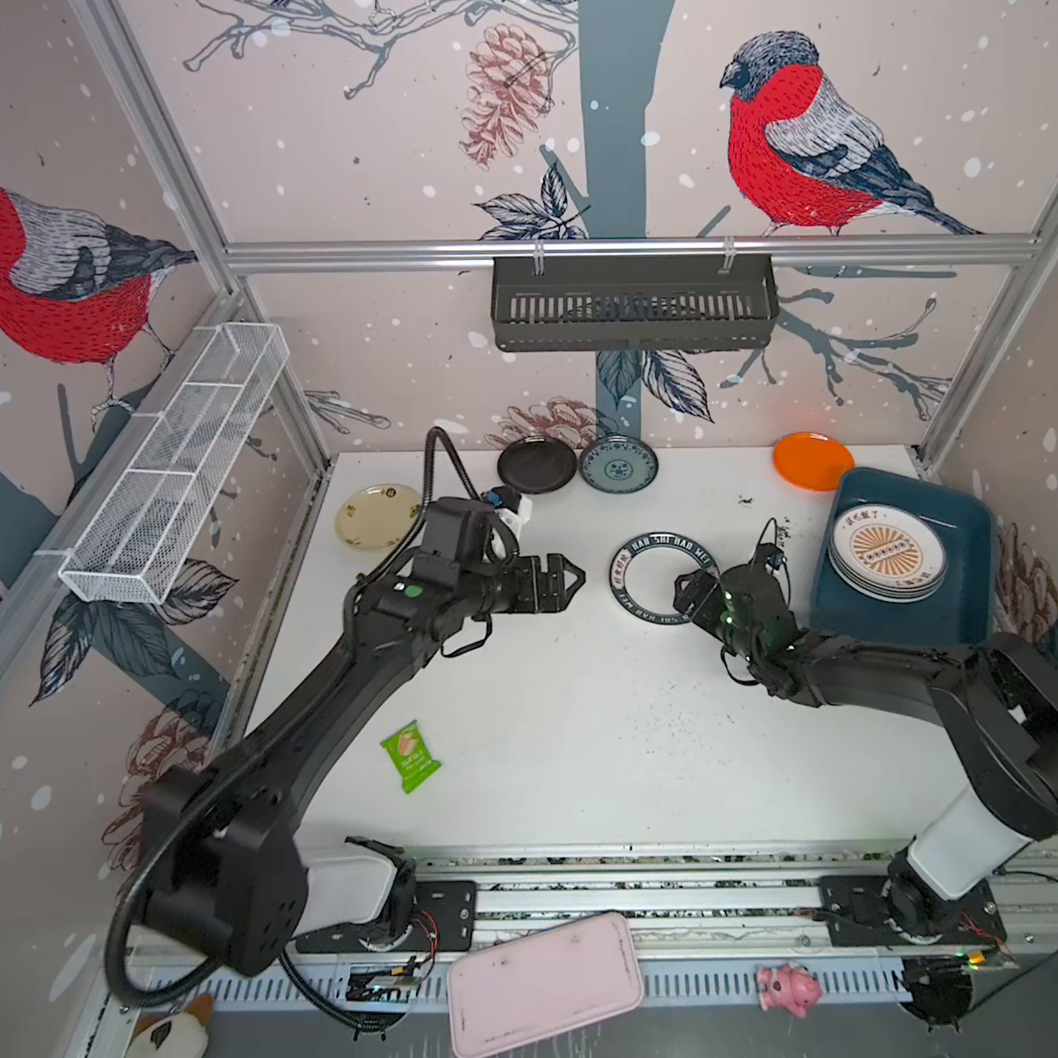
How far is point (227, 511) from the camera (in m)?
0.988
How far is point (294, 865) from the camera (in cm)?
43.1
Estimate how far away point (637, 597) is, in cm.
102.3
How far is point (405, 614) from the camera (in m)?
0.566
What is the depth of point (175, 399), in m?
0.803
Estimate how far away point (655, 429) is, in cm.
123.8
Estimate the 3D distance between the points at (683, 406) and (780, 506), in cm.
25.7
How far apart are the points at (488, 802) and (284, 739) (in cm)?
44.3
